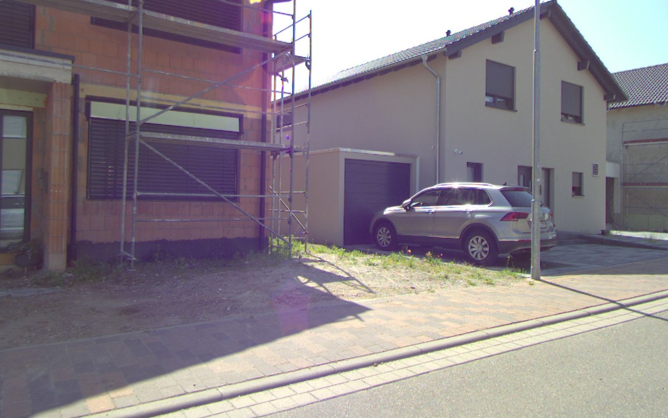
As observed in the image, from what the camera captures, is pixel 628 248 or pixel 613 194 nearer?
pixel 628 248

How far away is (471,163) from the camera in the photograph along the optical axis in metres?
14.9

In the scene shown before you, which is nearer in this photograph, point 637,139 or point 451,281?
point 451,281

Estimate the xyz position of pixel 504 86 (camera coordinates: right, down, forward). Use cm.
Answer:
(583, -383, 1565)

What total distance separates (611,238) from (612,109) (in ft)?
45.1

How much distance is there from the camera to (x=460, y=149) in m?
14.3

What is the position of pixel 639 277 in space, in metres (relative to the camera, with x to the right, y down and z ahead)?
(5.42, 1.12, 8.60)

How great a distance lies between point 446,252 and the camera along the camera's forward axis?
37.2ft

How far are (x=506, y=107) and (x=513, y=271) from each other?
8.68 m

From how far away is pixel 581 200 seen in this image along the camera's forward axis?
18610 mm

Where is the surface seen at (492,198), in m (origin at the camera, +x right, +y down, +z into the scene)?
(3.41, -0.21, 9.89)

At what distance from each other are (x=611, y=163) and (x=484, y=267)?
20359 millimetres

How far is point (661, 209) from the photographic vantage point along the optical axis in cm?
2393

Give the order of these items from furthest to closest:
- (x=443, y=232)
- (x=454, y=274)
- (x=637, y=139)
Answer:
(x=637, y=139) → (x=443, y=232) → (x=454, y=274)

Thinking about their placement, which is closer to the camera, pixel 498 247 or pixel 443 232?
pixel 498 247

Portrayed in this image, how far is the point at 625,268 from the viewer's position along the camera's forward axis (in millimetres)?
9543

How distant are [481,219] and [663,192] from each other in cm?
1937

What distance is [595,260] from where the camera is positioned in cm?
1051

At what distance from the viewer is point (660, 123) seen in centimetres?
2406

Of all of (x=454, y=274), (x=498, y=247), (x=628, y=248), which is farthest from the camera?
(x=628, y=248)

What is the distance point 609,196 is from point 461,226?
19265 mm

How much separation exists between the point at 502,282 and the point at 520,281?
1.04ft

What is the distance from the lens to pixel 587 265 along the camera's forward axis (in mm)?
9659
